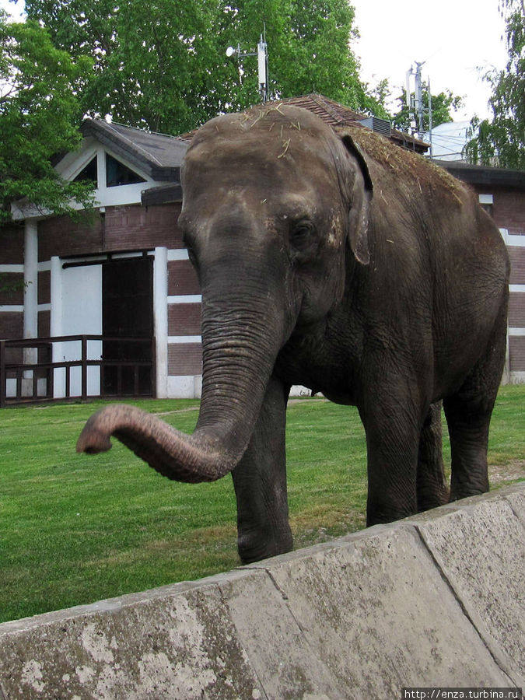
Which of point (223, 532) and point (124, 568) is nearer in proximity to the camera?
point (124, 568)

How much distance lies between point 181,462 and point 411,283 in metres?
2.69

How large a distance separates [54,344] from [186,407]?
25.0 ft

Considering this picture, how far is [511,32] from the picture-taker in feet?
100.0

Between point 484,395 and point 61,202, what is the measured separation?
19813 millimetres

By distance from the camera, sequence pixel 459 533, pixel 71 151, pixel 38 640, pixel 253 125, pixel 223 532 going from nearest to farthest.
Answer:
1. pixel 38 640
2. pixel 459 533
3. pixel 253 125
4. pixel 223 532
5. pixel 71 151

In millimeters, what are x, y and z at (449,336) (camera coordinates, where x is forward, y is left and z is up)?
(6457, -1244, 91)

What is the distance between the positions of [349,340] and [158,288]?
65.5 feet

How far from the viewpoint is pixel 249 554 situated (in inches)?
220

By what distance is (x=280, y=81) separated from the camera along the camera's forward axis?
47812 mm

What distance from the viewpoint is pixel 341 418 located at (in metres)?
16.0

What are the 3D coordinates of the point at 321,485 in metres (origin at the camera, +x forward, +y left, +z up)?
(8.96, -0.55, -1.26)

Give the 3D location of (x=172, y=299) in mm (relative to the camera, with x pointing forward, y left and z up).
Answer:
(25172, 2344, 1303)

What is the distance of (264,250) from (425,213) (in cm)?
191

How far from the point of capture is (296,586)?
3381 mm

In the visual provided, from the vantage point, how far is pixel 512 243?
2602 cm

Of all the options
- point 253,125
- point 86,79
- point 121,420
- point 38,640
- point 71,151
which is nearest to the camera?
point 38,640

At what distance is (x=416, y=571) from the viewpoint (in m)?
3.87

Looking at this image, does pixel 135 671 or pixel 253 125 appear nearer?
pixel 135 671

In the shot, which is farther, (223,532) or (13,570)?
(223,532)

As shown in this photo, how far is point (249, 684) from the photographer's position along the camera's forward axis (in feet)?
9.89

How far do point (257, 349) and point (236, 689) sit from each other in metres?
1.81

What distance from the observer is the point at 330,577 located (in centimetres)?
352
